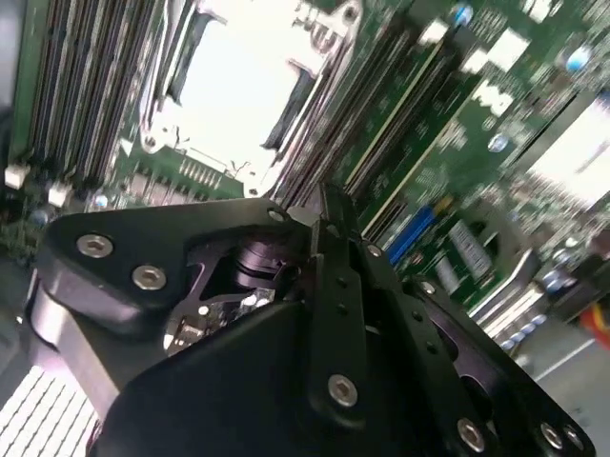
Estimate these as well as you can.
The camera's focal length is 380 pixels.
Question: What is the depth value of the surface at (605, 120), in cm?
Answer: 16.9 cm

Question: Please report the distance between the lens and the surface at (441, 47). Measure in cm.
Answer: 15.0 cm

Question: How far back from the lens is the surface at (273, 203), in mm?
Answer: 120 mm

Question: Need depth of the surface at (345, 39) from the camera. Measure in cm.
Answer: 15.7 cm

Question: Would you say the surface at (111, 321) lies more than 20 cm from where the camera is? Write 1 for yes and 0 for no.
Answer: 0

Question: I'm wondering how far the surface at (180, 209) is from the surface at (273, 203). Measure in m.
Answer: 0.033 m

